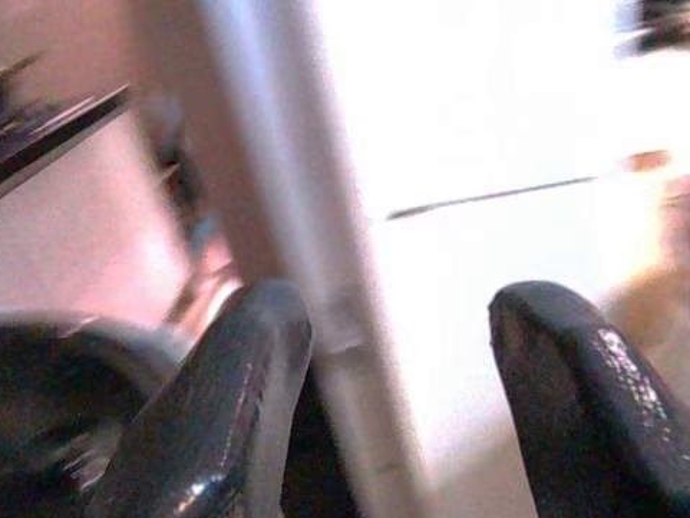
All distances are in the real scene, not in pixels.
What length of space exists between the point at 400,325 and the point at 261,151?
0.417 feet

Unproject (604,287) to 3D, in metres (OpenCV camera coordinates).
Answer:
(0.143, 0.016, 0.321)

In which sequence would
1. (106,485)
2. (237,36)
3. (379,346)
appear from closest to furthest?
(106,485) < (237,36) < (379,346)

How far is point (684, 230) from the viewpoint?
1.001ft

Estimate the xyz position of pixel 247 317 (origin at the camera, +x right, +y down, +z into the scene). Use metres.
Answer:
(-0.013, 0.008, 0.081)

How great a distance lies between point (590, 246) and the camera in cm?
31.1

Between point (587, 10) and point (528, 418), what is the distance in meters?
0.231

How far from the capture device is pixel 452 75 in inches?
10.63

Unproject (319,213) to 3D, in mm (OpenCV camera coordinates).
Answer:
(-12, -22, 286)

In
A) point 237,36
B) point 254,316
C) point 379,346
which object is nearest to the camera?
point 254,316

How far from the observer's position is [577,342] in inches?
2.87

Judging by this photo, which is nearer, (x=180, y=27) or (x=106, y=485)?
(x=106, y=485)

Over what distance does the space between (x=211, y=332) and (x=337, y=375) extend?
0.254m

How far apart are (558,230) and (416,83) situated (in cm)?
10.9

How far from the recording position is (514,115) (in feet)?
0.914

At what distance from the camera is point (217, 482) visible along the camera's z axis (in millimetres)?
58

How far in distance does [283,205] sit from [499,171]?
109 millimetres

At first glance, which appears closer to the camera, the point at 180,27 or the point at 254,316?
the point at 254,316

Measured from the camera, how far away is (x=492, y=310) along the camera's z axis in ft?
0.345

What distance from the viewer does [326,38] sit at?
25.8cm

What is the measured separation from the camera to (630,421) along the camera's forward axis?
62 mm

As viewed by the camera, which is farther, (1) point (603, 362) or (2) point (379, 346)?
(2) point (379, 346)

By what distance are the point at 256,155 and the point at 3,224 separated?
80.3 cm
